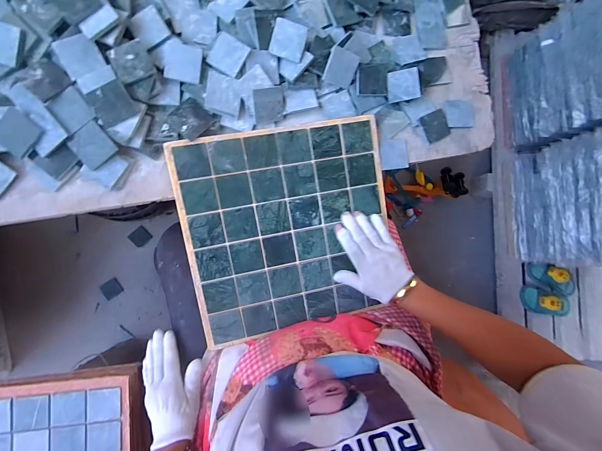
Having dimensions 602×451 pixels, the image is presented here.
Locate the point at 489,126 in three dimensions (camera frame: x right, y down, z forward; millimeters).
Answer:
(338, -178, 525)

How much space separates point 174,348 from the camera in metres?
0.449

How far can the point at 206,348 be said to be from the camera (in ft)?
1.485

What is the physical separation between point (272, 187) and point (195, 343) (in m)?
0.278

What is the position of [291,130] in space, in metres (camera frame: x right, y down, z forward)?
(-0.015, -0.148, 0.450)

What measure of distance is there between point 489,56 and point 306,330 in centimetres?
122.3

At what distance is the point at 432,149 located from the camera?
0.504 meters

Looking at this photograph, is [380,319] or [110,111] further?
[380,319]

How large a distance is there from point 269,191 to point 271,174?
0.086 ft

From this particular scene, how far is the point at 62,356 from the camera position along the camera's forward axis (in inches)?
32.36

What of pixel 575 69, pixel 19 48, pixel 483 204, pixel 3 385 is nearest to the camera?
pixel 19 48

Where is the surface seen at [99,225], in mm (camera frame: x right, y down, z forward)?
(-645, 0, 896)

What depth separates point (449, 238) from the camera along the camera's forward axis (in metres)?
1.105

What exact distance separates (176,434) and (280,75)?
21.72 inches

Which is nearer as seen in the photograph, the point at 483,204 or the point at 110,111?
the point at 110,111

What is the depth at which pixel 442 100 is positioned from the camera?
51.7 centimetres

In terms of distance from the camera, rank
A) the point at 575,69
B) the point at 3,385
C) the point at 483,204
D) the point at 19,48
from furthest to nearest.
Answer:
the point at 483,204, the point at 575,69, the point at 3,385, the point at 19,48

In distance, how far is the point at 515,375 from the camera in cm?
36.5

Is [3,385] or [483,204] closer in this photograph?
[3,385]

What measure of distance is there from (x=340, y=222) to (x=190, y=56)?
337 mm

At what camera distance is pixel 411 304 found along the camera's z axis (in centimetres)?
45.1

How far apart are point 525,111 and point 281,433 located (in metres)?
1.222

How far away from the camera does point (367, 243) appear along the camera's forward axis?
461 mm
